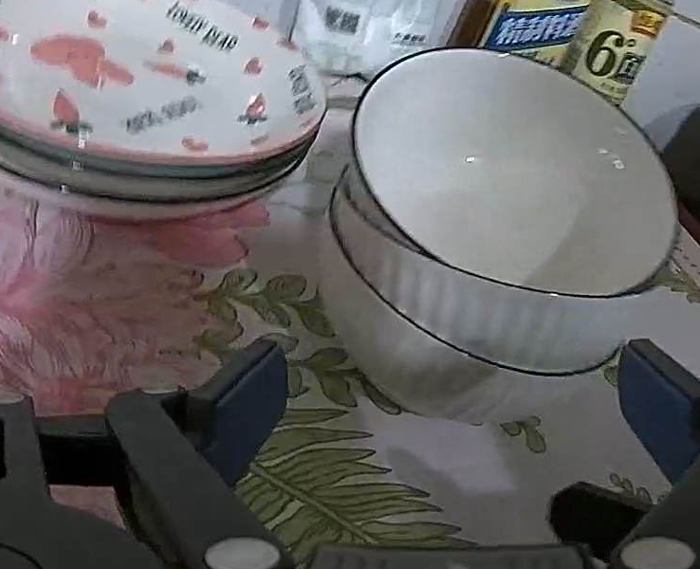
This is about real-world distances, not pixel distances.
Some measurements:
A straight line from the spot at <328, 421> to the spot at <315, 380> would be 19 millimeters long.
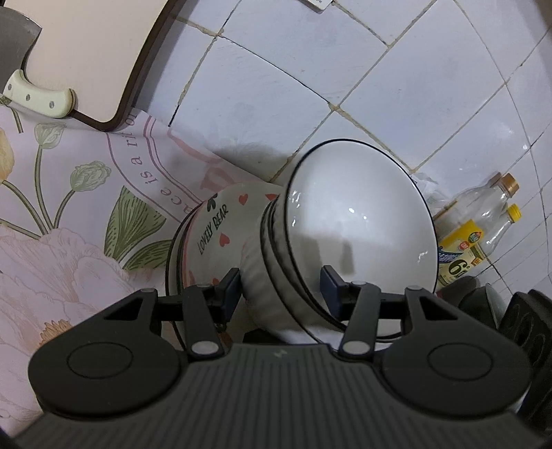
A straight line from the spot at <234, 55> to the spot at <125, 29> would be 119 millimeters long.
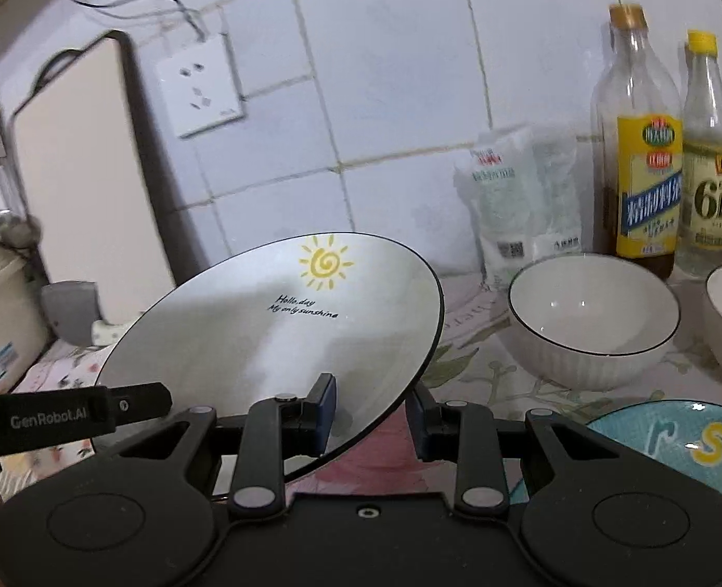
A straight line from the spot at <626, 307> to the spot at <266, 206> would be 358 millimeters long.
